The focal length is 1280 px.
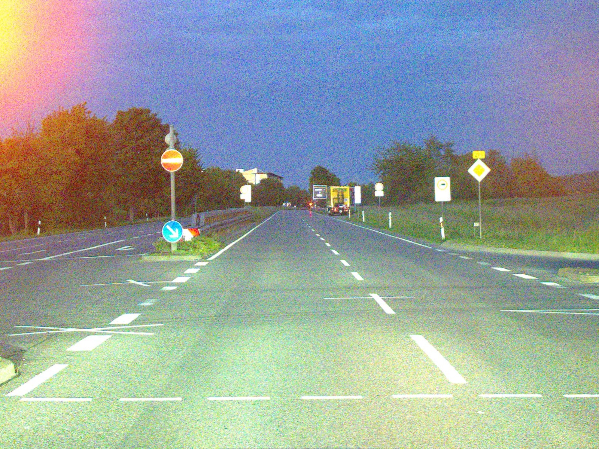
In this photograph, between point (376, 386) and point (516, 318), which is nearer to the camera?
point (376, 386)

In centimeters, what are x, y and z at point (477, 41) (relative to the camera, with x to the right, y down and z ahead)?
(629, -645, 4547)

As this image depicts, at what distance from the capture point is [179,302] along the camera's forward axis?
1995cm

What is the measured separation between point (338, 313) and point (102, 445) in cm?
999

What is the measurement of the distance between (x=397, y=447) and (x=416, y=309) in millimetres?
10813

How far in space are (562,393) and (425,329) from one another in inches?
208

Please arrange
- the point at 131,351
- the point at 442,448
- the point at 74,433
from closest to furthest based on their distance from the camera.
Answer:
the point at 442,448, the point at 74,433, the point at 131,351

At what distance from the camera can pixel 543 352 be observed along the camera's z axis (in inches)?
522

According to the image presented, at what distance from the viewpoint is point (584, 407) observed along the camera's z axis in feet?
31.7

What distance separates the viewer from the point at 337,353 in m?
13.1

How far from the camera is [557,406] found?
9695mm

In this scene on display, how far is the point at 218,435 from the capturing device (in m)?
8.47

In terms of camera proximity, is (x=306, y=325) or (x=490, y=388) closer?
(x=490, y=388)

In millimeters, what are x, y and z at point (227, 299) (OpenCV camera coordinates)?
(-1162, 1196, 20671)

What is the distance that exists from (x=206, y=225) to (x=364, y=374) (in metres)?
31.2

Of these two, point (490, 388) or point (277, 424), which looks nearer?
point (277, 424)

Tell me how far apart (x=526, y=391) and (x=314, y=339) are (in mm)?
4251

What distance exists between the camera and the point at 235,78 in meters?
34.7

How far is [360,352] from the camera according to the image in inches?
518

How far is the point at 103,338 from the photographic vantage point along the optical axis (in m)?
14.6

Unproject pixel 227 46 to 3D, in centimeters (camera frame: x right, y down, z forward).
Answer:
(-194, -480, 3481)

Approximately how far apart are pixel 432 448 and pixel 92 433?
2.28 m

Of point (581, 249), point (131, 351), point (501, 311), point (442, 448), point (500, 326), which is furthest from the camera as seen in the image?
point (581, 249)
